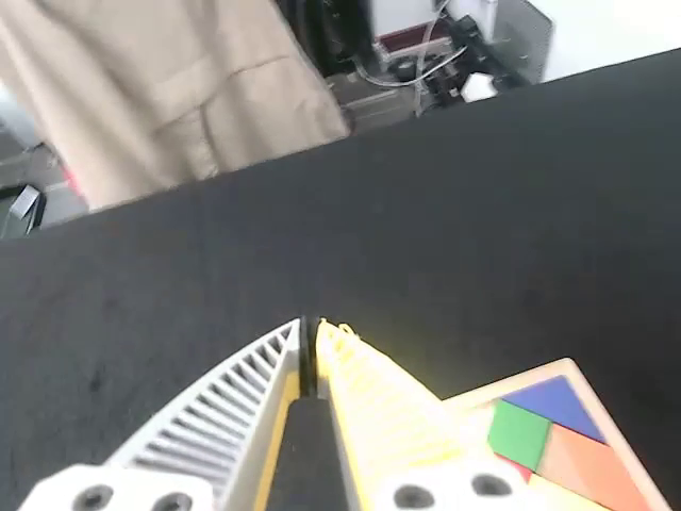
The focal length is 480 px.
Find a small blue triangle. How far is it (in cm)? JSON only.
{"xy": [551, 398], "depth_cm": 33.7}
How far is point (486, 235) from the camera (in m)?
0.429
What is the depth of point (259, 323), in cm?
42.3
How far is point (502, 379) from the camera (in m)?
0.355
